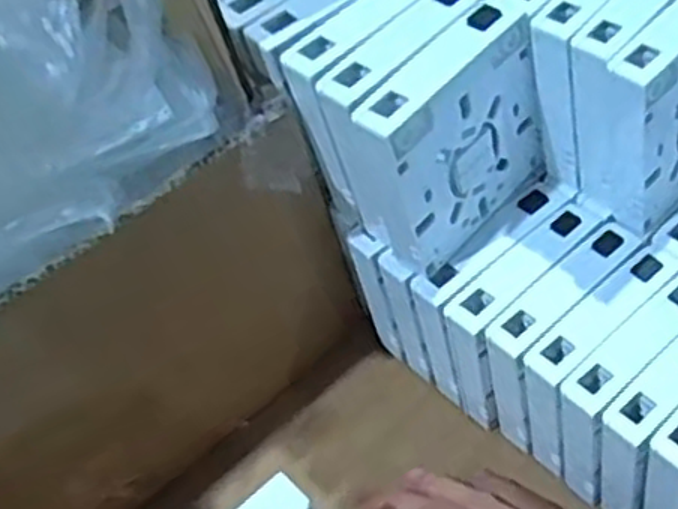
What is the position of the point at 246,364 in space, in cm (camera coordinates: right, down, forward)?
(-4.1, 5.4, 46.4)

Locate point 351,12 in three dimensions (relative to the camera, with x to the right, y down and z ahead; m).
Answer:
(0.009, -0.098, 0.391)

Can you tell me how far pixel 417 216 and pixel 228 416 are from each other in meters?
0.157

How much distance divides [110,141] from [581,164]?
0.192 metres

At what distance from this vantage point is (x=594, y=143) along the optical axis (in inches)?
15.34

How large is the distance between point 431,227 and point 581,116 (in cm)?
8.0

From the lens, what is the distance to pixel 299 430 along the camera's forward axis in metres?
0.474

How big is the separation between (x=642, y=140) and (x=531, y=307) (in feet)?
0.277

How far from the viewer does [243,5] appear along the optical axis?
0.409 metres

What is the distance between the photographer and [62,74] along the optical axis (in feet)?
1.220

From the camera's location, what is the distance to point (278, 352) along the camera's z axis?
472 mm

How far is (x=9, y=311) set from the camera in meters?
0.363

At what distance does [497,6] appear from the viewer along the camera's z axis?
37.1cm

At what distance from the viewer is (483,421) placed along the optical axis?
17.26 inches

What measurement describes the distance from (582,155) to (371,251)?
10.6 cm

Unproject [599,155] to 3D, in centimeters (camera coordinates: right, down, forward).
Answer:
(11.5, -4.5, 39.2)

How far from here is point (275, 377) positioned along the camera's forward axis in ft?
1.575

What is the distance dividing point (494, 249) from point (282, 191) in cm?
9.5
